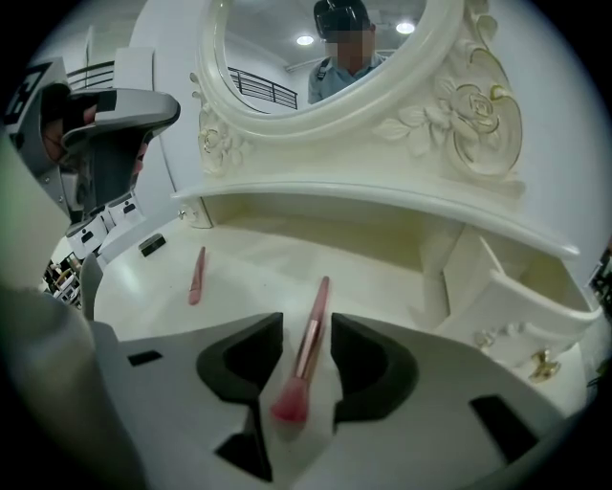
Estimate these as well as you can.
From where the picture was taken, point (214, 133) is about 25.8 centimeters away.
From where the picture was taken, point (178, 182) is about 65.4 centimeters away.
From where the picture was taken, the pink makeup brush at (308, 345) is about 9.1 centimeters away.
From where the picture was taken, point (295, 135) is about 19.4 centimeters away.
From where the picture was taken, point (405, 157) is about 15.4 centimeters away.
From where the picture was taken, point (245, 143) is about 25.1 centimeters away.
